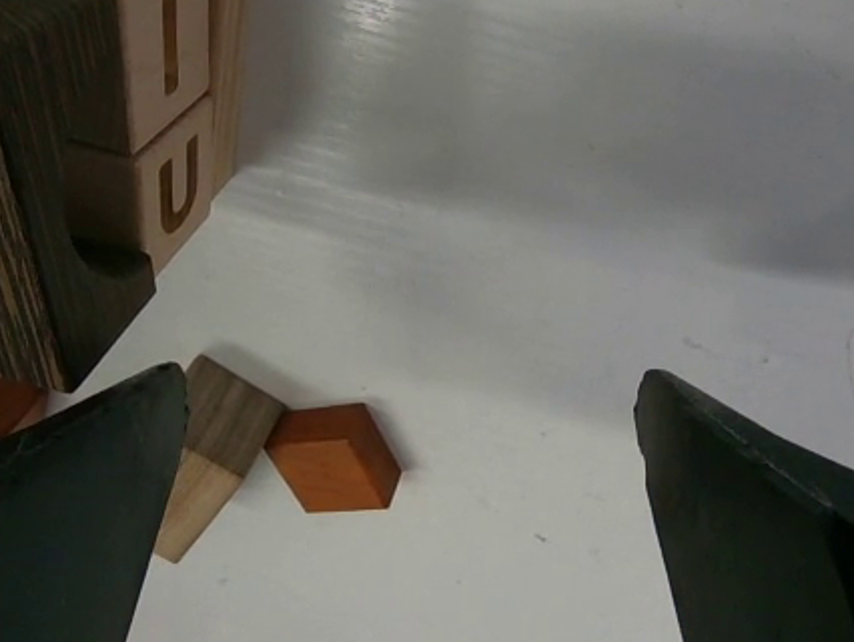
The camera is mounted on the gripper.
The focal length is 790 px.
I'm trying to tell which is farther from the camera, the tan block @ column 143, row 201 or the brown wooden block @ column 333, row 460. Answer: It would be the brown wooden block.
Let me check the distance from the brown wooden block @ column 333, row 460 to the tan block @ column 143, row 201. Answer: roughly 105 millimetres
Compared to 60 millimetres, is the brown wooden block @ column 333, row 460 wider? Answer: No
